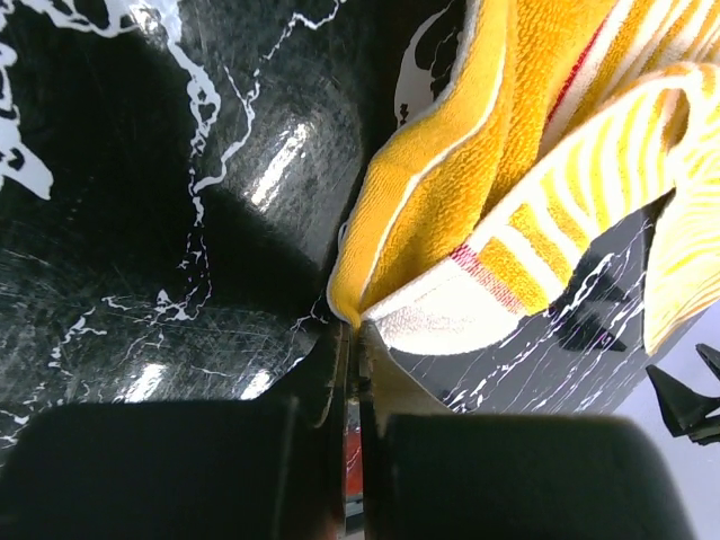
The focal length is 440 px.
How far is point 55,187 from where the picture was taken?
3.13 inches

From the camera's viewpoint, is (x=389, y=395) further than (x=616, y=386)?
No

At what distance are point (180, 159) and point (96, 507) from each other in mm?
74

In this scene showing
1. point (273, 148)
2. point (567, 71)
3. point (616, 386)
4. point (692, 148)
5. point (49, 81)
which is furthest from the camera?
point (616, 386)

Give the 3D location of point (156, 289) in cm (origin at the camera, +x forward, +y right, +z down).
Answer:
(10.3, -4.8, 0.5)

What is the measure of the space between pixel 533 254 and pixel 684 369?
0.781 m

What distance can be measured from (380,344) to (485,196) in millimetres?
51

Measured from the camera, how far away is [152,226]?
0.309 feet

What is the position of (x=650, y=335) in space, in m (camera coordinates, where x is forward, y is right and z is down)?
(0.488, 0.327, 0.074)

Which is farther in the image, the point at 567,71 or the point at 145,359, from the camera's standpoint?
the point at 567,71

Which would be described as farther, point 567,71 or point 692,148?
point 692,148

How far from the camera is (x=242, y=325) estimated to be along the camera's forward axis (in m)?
0.126

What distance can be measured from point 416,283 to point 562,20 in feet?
0.267

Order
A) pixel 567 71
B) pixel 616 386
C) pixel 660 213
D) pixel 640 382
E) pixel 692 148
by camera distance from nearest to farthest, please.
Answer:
pixel 567 71, pixel 692 148, pixel 660 213, pixel 616 386, pixel 640 382

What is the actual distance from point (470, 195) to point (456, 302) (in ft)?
0.120

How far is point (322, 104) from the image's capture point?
0.332 ft

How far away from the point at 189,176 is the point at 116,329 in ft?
0.136

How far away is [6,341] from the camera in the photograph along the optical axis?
0.296 ft

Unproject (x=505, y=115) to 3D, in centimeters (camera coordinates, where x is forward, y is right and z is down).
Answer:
(11.4, 3.8, -4.0)

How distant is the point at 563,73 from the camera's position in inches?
5.21

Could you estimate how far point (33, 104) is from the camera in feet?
0.233

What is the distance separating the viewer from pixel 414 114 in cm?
11.8

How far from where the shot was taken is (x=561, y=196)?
0.491 ft
